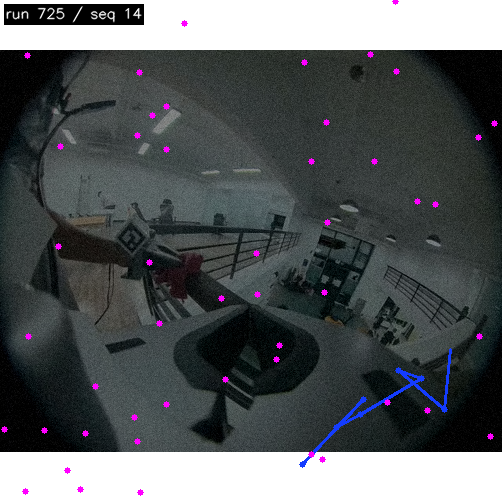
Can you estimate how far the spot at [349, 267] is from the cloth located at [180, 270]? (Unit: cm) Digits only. 874
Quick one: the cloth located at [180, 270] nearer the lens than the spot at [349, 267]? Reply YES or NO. YES
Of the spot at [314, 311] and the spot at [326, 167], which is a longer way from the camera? spot at [314, 311]
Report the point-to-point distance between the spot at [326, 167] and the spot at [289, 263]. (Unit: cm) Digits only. 597
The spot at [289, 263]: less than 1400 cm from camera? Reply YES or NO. YES
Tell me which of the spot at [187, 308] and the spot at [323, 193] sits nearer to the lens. spot at [187, 308]
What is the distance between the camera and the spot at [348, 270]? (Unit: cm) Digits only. 625
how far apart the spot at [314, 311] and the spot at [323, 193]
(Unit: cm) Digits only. 625
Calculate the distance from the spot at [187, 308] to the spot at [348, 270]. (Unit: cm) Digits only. 854
